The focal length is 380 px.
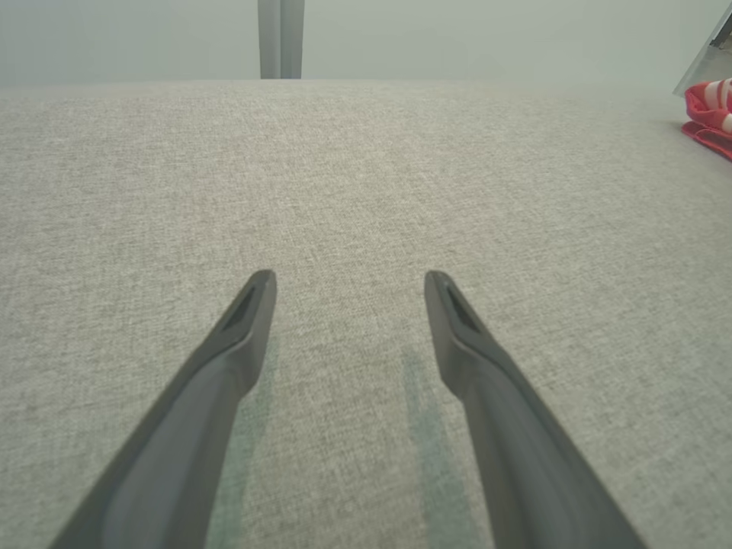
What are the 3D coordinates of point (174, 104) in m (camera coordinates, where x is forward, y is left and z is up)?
(0.215, 0.116, 0.103)

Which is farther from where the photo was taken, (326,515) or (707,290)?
(707,290)

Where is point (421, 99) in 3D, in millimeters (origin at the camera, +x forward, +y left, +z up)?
(277, -42, 130)

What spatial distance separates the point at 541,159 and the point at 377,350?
178 mm

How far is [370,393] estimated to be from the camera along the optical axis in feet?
0.368

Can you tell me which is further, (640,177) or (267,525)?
(640,177)

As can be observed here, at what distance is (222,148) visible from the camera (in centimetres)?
18.9

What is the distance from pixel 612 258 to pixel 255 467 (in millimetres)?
174

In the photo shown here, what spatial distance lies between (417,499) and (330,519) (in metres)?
0.023

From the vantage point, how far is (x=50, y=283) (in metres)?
0.117

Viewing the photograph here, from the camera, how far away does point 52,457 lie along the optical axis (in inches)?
3.38

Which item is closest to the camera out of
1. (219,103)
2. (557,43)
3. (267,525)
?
(267,525)

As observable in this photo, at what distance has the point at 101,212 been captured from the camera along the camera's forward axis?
5.61 inches

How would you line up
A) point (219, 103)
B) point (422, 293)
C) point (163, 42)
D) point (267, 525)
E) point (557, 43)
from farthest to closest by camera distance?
point (557, 43), point (163, 42), point (219, 103), point (422, 293), point (267, 525)

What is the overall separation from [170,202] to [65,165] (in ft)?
0.194

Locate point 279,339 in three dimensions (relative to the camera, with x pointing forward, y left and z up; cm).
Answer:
(11.8, 2.7, -2.1)

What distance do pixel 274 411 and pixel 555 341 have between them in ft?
0.325

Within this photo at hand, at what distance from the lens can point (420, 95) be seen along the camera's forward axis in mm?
282

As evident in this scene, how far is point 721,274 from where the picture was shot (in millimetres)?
191

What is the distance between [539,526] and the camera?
0.187 ft

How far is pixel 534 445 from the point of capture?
66 mm

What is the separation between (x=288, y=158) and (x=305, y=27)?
0.460 m

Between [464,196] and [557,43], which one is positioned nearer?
[464,196]
